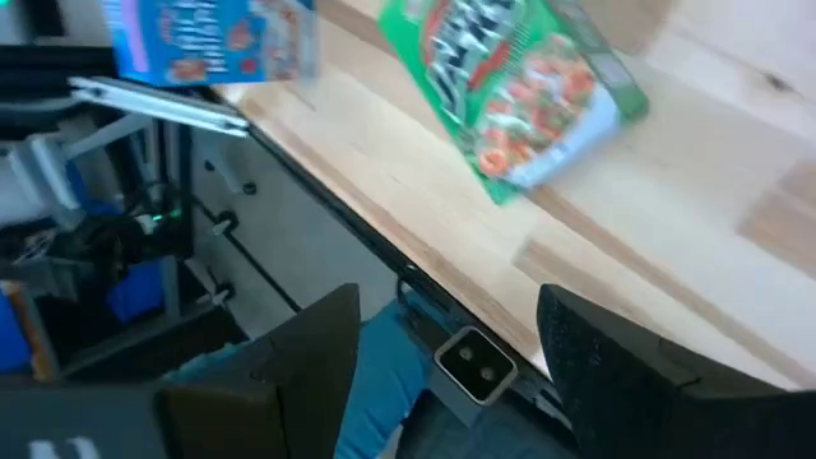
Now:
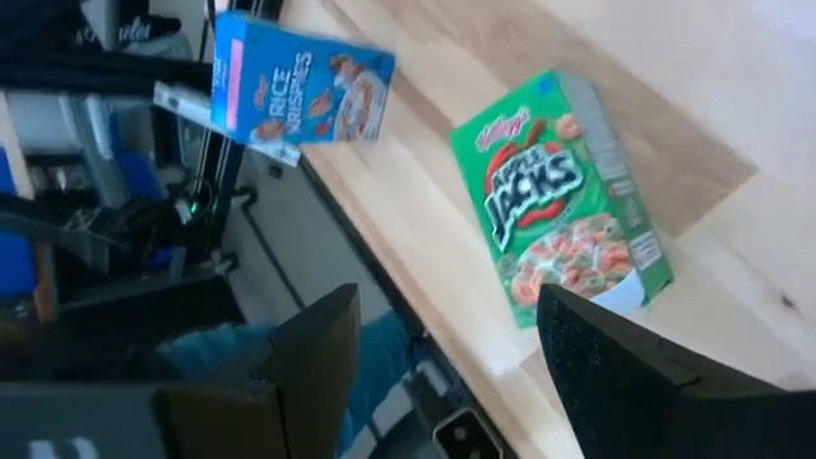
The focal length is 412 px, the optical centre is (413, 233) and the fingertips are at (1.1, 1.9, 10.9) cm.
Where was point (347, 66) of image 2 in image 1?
out of view
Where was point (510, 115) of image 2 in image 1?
out of view
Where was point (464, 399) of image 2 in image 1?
[465, 320]
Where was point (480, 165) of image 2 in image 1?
[413, 36]
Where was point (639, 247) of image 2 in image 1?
[601, 64]
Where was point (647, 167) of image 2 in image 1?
out of view
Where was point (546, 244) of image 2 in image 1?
[502, 95]
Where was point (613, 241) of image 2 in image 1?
[571, 61]
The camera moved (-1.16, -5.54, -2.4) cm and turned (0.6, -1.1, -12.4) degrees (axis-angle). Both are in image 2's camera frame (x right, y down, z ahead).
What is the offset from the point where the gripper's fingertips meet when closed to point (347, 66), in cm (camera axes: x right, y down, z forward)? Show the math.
In image 1: out of view, so can't triangulate
Estimated depth ≈ 29.6 cm
Right of the camera = (x - centre x) * depth / focal length = (347 - 413) * 29.6 / 412 = -4.7 cm
Down from the camera = (y - centre y) * depth / focal length = (66 - 233) * 29.6 / 412 = -12.0 cm
Offset = (right, down, depth) - fingertips = (-4.7, -12.0, 29.6) - (1.1, 1.9, 10.9) = (-5.8, -13.9, 18.7) cm
Between the fingers? no
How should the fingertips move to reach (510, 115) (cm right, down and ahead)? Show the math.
In image 1: out of view, so can't triangulate
Estimated depth ≈ 21.3 cm
Right of the camera = (x - centre x) * depth / focal length = (510 - 413) * 21.3 / 412 = 5.0 cm
Down from the camera = (y - centre y) * depth / focal length = (115 - 233) * 21.3 / 412 = -6.1 cm
Offset = (right, down, depth) - fingertips = (5.0, -6.1, 21.3) - (1.1, 1.9, 10.9) = (3.9, -8.0, 10.4) cm
Between the fingers? no
